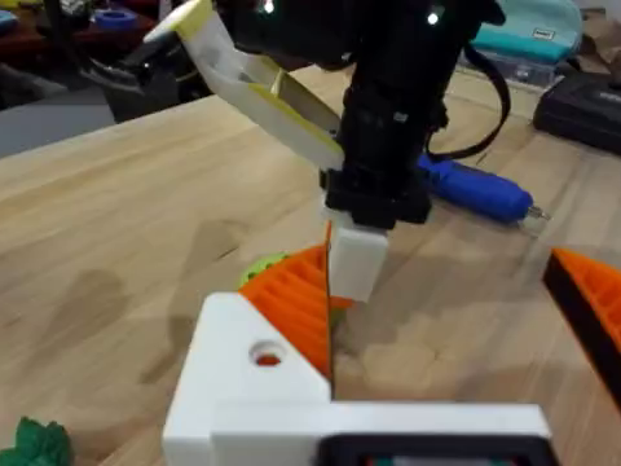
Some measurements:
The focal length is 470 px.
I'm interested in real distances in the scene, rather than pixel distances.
The distance separating the spot at pixel <210, 141> and the spot at pixel <594, 407> is roughly five hundred twenty-seven millimetres.
The estimated distance from the spot at pixel <536, 154> to the spot at pixel <87, 445> is six hundred seventy-two millimetres.
Looking through the camera, the spot at pixel <369, 140> is about two hundred seventy-one millimetres away.
